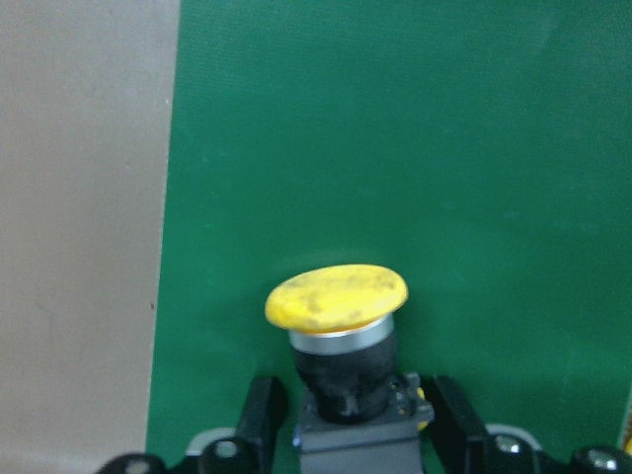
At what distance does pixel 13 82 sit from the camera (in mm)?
205

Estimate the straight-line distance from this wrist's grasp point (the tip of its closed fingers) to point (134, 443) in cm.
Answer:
13.6

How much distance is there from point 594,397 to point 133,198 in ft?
0.644

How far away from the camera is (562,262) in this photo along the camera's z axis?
0.131 metres

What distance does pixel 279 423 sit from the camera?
14.6cm

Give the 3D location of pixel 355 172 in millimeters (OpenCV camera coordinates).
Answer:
(9, -17, 129)

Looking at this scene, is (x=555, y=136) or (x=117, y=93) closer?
(x=555, y=136)

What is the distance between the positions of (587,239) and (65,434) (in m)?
0.252

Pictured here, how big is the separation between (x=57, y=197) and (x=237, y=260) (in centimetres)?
12.6

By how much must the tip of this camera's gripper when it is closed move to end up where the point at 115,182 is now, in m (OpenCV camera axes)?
(-0.106, -0.084, 0.051)

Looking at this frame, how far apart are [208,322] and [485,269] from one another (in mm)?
85

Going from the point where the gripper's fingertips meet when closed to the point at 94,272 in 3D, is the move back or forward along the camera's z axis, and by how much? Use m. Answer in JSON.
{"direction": "forward", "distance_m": 0.058}

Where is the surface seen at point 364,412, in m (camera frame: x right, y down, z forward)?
(0.012, 0.048, 0.122)

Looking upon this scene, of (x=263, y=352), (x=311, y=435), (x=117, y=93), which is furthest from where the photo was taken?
(x=117, y=93)

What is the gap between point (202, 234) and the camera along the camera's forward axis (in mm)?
139

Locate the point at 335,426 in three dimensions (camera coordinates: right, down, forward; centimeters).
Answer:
(0.4, 5.2, 12.3)

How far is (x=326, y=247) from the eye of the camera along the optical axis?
0.133 metres

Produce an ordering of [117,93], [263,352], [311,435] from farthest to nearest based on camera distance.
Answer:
[117,93] → [263,352] → [311,435]

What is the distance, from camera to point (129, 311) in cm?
22.0

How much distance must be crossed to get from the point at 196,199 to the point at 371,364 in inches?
2.76

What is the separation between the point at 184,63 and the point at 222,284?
0.216 feet

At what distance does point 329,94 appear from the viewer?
0.131m

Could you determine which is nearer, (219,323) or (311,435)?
(311,435)

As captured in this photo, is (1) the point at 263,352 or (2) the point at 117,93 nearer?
(1) the point at 263,352

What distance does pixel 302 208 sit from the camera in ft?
0.432

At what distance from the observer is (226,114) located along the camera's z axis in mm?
133

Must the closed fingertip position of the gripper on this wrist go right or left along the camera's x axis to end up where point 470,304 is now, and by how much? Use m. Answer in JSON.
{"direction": "right", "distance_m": 0.033}
